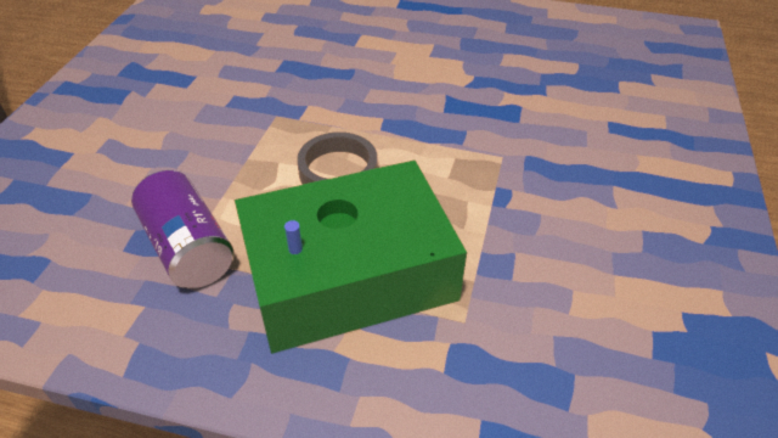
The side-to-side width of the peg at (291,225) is 1.3 cm.
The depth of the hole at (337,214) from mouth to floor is 1.9 cm.
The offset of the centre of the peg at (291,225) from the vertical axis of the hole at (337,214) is 5.7 cm.
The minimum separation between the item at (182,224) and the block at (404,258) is 1.2 cm.
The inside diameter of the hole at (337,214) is 4.0 cm.
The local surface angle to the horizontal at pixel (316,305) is 90°.
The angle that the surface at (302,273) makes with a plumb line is 90°.
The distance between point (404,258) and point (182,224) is 21.8 cm.
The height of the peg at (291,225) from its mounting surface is 3.1 cm.
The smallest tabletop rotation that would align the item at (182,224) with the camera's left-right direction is 57°.
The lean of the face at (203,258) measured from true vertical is 0°.
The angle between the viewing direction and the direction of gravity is 44°.
